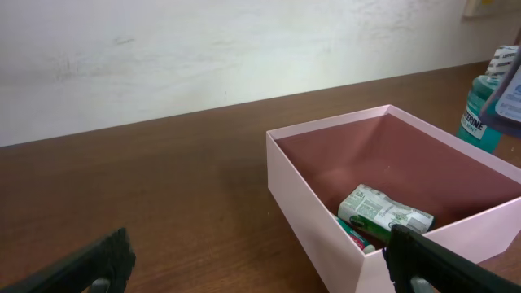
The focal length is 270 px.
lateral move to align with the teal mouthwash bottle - Right: 28.9 cm
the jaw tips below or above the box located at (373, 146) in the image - Below
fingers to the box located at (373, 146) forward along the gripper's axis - 29.1 cm
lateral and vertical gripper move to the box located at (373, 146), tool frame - Right: 17.0 cm / down: 10.4 cm
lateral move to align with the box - Right: 17.0 cm
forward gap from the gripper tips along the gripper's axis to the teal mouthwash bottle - 25.0 cm
